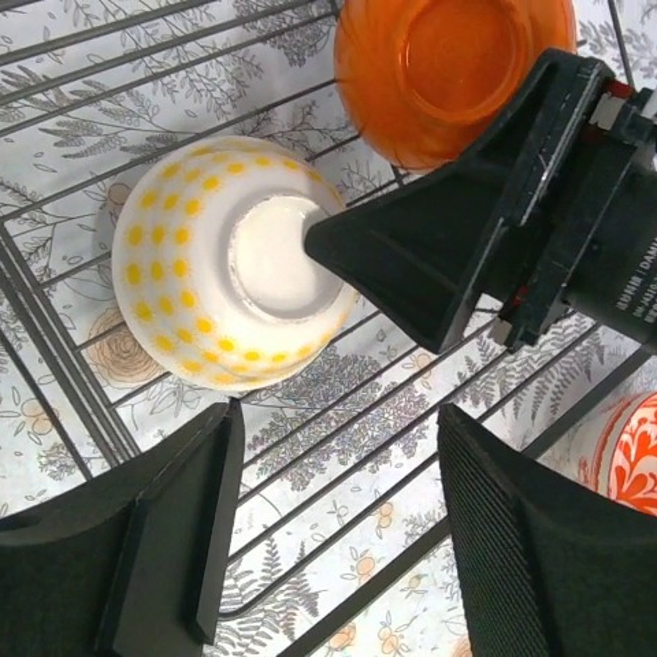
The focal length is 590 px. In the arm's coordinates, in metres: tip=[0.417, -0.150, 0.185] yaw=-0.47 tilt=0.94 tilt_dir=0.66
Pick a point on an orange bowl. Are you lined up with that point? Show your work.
Orange bowl: pixel (433, 55)
Spot straight below the gripper: (206, 368)
Error right in the picture ≈ 0.086 m
Error up in the picture ≈ 0.131 m
Picture right, in the arm's axes = (cos(yaw), sin(yaw)) = (cos(-0.47), sin(-0.47)) = (0.892, -0.453)
Picture up, in the arm's axes = (-sin(yaw), cos(yaw)) = (0.453, 0.892)
Move = error right × picture right + error up × picture up = 0.086 × (0.892, -0.453) + 0.131 × (0.453, 0.892) = (0.136, 0.078) m
Target = tip + move = (0.417, -0.150) + (0.136, 0.078) = (0.553, -0.072) m
Distance to move = √(0.136² + 0.078²) = 0.157 m
Lined up (within 0.02 m)? 0.157 ≥ 0.02, so no
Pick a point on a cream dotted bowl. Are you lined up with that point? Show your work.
Cream dotted bowl: pixel (234, 308)
Spot straight below the gripper: (206, 368)
Error right in the picture ≈ 0.007 m
Error up in the picture ≈ 0.025 m
Picture right, in the arm's axes = (cos(yaw), sin(yaw)) = (cos(-0.47), sin(-0.47)) = (0.892, -0.453)
Picture up, in the arm's axes = (-sin(yaw), cos(yaw)) = (0.453, 0.892)
Move = error right × picture right + error up × picture up = 0.007 × (0.892, -0.453) + 0.025 × (0.453, 0.892) = (0.018, 0.019) m
Target = tip + move = (0.417, -0.150) + (0.018, 0.019) = (0.435, -0.131) m
Distance to move = √(0.018² + 0.019²) = 0.026 m
Lined up (within 0.02 m)? 0.026 ≥ 0.02, so no
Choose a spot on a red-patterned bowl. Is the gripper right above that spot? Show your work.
Red-patterned bowl: pixel (638, 441)
Spot straight below the gripper: (206, 368)
Error right in the picture ≈ 0.356 m
Error up in the picture ≈ -0.080 m
Picture right, in the arm's axes = (cos(yaw), sin(yaw)) = (cos(-0.47), sin(-0.47)) = (0.892, -0.453)
Picture up, in the arm's axes = (-sin(yaw), cos(yaw)) = (0.453, 0.892)
Move = error right × picture right + error up × picture up = 0.356 × (0.892, -0.453) + (-0.080) × (0.453, 0.892) = (0.281, -0.233) m
Target = tip + move = (0.417, -0.150) + (0.281, -0.233) = (0.698, -0.383) m
Distance to move = √(0.281² + (-0.233)²) = 0.365 m
Lined up (within 0.02 m)? 0.365 ≥ 0.02, so no
